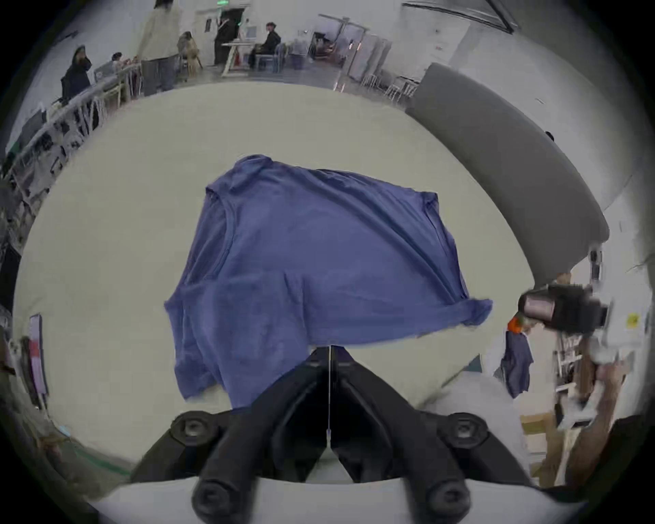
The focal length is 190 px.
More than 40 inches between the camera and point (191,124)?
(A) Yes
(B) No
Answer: (B)
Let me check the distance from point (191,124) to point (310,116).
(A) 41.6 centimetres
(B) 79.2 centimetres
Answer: (A)
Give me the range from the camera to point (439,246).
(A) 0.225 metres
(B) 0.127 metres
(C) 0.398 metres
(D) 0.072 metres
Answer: (C)
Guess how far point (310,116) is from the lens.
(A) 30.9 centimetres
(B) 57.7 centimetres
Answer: (B)
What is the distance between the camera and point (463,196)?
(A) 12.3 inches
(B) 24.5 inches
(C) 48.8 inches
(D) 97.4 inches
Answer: (B)
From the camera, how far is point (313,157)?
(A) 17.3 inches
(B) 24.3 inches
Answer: (A)
